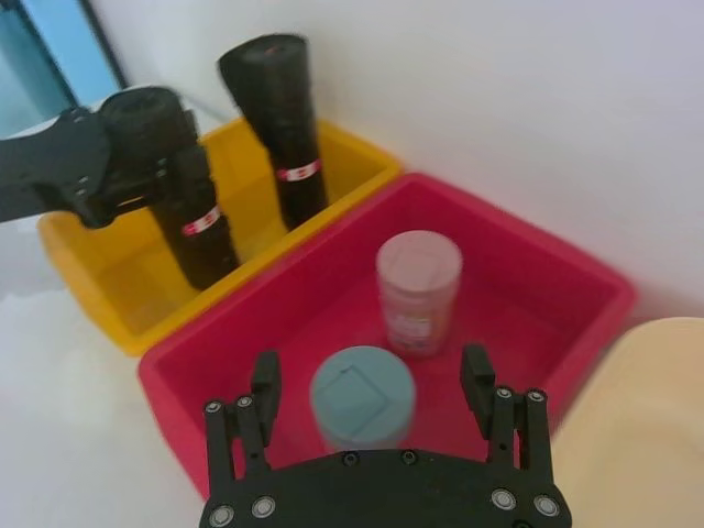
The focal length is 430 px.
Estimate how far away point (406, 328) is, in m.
0.274
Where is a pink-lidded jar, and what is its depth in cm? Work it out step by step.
Location: (419, 263)
Edges: (381, 293), (457, 293)
Size in pixels = 457 - 381 = 76 px
True size ≈ 4.5 cm
Distance from the camera = focal length · true size / size in pixels = 430 · 4.5 / 76 = 25.5 cm
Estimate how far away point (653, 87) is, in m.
0.199
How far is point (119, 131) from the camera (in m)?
0.233
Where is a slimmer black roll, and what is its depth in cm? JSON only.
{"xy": [265, 74], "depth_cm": 27.8}
